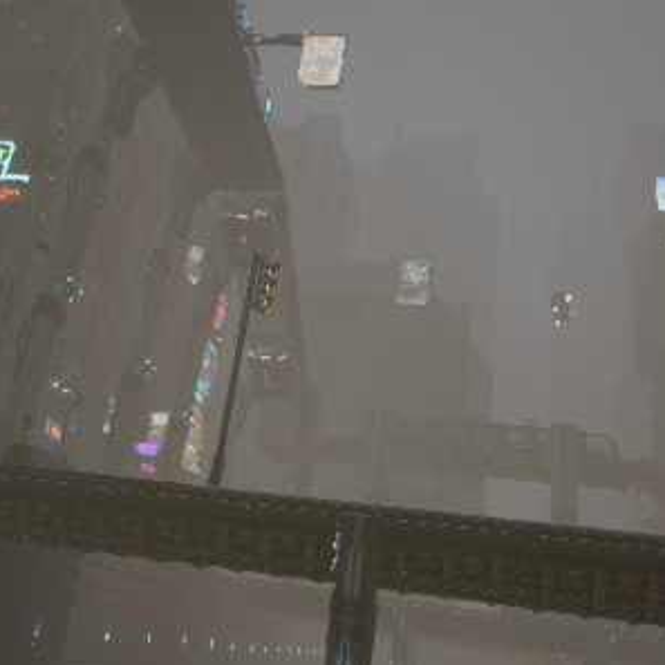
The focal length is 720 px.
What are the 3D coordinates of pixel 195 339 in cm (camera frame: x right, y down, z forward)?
(-1073, 61, 5509)

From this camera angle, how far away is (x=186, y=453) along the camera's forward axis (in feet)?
230

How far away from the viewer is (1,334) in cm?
3945

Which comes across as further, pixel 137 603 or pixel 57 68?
pixel 57 68

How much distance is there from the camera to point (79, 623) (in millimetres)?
30603

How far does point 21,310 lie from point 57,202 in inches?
317

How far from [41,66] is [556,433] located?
170 ft

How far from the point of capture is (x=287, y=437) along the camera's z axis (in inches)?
2789

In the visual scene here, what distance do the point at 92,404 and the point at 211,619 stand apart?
18.0 m

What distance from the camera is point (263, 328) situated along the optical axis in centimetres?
6173

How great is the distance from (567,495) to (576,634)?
16103 mm

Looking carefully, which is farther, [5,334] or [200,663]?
[200,663]

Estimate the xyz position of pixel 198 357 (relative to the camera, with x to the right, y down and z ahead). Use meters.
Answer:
(-10.62, 2.01, 55.39)

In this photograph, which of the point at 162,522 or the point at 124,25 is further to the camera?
the point at 124,25

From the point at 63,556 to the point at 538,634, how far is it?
35.6 m

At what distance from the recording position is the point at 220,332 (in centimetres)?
7828

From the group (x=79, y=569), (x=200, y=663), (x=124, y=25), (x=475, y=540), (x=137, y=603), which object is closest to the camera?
(x=475, y=540)

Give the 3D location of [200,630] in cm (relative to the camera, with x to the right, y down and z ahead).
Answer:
(-892, 1993, 4675)

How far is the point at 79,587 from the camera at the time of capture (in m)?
30.2

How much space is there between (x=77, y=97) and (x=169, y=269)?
12.5m

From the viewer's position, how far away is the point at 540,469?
6810 centimetres

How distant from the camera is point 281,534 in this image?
21482 mm

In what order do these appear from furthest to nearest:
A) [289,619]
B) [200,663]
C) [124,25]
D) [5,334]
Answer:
[289,619] > [124,25] > [200,663] > [5,334]
